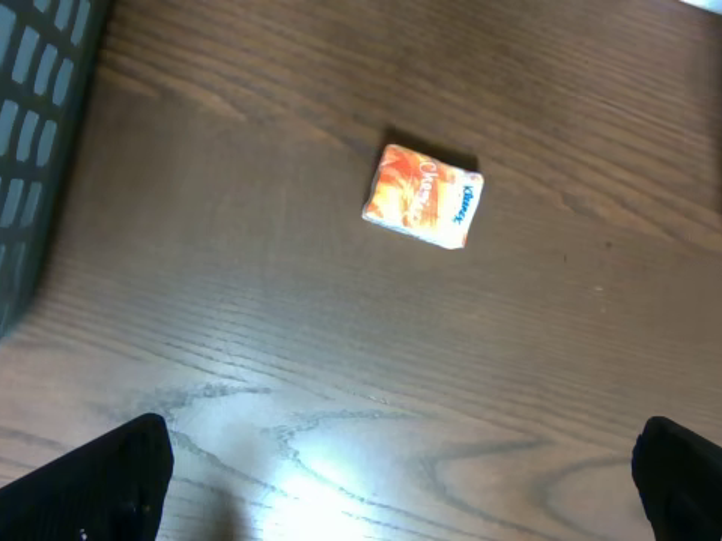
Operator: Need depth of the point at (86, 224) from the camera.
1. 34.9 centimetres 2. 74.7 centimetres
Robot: 1.
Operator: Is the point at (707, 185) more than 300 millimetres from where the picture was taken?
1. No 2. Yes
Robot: 2.
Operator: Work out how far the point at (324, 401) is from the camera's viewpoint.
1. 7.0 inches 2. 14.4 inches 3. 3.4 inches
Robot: 2.
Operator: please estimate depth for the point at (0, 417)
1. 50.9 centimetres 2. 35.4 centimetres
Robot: 2.
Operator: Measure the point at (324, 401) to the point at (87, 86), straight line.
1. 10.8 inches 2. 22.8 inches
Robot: 1.
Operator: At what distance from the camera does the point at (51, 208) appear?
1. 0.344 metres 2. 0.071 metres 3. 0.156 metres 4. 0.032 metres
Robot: 1.
